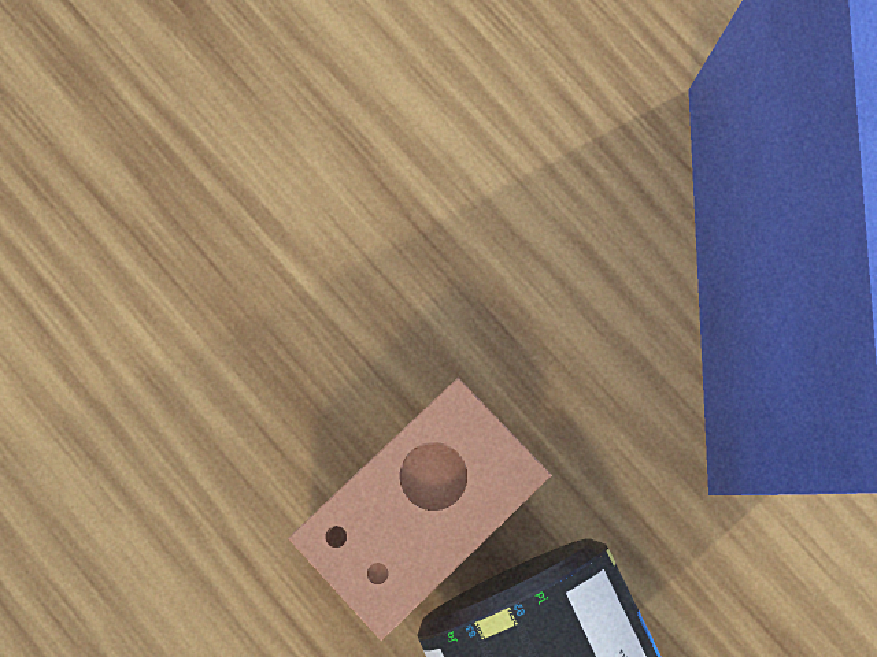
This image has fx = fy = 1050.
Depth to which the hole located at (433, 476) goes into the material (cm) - 1.1 cm
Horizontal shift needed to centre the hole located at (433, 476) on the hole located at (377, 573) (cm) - 3.7 cm
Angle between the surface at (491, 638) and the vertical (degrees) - 68°
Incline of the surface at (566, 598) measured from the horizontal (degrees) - 23°
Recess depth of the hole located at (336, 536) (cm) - 1.1 cm
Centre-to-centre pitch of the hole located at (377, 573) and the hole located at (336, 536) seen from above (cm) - 1.9 cm
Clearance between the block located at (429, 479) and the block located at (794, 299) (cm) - 6.8 cm
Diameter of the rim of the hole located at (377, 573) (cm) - 0.7 cm
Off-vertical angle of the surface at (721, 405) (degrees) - 0°
